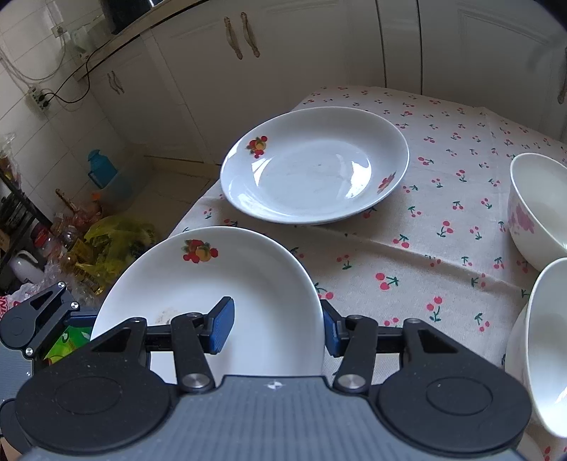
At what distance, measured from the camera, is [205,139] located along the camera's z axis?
1.039 meters

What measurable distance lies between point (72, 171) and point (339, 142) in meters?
1.597

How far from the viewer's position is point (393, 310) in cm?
16.2

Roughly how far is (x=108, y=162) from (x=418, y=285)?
1585mm

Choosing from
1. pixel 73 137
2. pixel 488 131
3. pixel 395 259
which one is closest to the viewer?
pixel 395 259

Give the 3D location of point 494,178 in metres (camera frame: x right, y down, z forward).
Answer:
(0.226, -0.067, 0.194)

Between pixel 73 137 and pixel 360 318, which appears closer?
pixel 360 318

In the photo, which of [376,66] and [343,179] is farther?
[376,66]

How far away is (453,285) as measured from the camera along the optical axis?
0.155 m

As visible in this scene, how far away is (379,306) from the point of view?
0.167 metres

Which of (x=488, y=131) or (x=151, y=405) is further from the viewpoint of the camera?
(x=488, y=131)

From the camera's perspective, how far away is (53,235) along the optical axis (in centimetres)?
99.3

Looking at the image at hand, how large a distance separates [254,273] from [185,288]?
0.194ft

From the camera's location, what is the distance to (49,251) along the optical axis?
989mm

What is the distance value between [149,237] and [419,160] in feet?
3.369

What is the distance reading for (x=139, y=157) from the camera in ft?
4.528

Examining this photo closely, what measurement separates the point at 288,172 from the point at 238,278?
5.60 inches

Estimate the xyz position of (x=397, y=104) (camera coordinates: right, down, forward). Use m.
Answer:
(0.175, -0.199, 0.309)

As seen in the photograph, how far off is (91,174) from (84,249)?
523 millimetres

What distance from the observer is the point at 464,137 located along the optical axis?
9.43 inches

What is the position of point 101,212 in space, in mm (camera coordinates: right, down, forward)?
(-986, -176, 1266)

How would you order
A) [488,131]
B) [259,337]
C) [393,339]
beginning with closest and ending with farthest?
[393,339] → [259,337] → [488,131]

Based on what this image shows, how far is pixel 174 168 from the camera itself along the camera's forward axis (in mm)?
1371
